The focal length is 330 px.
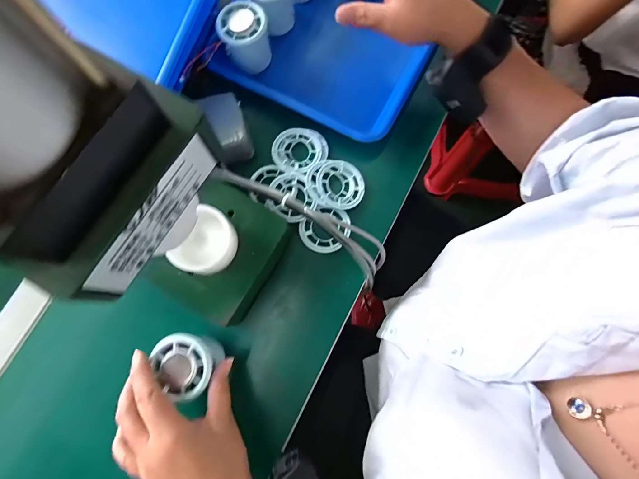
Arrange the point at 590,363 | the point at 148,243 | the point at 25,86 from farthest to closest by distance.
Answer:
the point at 590,363, the point at 148,243, the point at 25,86

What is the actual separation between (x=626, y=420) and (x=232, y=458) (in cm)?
26.4

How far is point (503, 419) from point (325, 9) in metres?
0.485

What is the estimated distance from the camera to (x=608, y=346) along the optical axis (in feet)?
0.563

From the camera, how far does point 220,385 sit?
0.985 ft

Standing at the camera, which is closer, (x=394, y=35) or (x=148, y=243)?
(x=148, y=243)

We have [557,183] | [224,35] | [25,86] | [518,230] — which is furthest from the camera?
[224,35]

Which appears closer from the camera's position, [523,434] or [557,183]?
[523,434]

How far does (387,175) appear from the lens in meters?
0.430

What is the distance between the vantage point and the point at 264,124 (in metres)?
0.427

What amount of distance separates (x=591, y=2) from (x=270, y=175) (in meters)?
0.484

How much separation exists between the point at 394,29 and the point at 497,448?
0.347 m

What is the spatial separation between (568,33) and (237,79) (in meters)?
0.483

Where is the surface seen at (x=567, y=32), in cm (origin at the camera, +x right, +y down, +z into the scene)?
(36.2, -30.2, 48.8)

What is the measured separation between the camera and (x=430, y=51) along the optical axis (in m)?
0.331

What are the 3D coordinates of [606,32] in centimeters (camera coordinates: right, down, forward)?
(45.8, -33.1, 53.3)

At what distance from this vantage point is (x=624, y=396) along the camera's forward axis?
0.571 ft

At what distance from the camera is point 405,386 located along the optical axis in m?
0.318

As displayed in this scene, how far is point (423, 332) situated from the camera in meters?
0.339

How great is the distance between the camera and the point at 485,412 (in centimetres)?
21.0

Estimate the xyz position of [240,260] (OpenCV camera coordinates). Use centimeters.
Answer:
(-7.9, 2.1, 33.2)

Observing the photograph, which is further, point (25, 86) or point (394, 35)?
point (394, 35)

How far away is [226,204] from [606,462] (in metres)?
0.327
